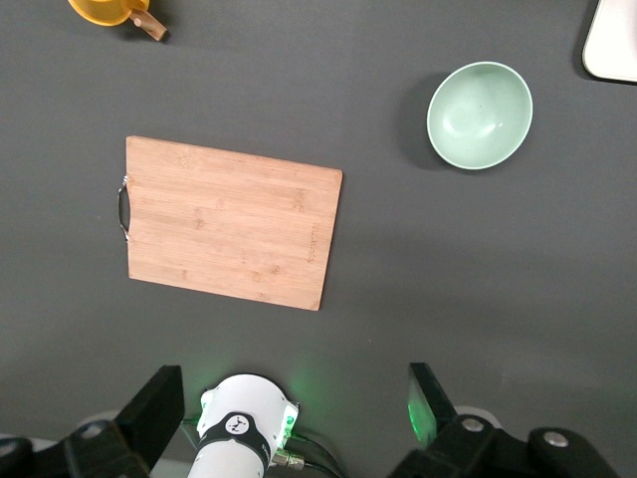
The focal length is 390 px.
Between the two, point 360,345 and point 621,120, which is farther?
point 360,345

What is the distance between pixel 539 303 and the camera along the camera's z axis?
0.637 m

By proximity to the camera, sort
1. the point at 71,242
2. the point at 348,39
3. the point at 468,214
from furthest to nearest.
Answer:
the point at 71,242
the point at 468,214
the point at 348,39

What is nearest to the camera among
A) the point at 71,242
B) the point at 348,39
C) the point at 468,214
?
the point at 348,39

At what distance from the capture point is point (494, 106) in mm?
532

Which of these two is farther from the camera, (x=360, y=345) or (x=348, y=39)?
(x=360, y=345)

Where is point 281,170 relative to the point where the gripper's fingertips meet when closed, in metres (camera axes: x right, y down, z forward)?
(-0.050, -0.171, 0.416)

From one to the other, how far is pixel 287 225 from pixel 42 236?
42.7cm

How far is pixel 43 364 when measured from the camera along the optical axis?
745mm

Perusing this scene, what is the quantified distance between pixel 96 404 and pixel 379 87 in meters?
0.799

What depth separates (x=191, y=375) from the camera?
73.1 centimetres

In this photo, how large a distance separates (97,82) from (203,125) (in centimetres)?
16.8

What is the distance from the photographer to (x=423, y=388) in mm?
128

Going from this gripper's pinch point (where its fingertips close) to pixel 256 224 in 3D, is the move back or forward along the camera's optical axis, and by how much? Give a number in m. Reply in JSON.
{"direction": "forward", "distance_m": 0.445}

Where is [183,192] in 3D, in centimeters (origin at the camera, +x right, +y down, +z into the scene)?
(-21.5, -7.9, 60.1)

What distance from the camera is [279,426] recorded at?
0.689 m

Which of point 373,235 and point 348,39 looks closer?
point 348,39

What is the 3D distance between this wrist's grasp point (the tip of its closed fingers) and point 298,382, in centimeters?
59.2

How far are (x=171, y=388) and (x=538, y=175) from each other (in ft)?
1.953

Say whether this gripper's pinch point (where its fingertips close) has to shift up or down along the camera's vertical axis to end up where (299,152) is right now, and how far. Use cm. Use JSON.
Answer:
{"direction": "up", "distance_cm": 19.9}

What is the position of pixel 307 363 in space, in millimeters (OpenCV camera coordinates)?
(-26, 221, 706)

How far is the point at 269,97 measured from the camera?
55.9 centimetres

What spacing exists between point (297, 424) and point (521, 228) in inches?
21.49

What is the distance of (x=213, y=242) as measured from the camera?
0.625 metres

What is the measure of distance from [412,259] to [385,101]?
24.8 cm

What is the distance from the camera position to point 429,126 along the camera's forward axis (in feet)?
1.684

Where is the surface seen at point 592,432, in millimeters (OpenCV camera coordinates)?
(505, 352, 712)
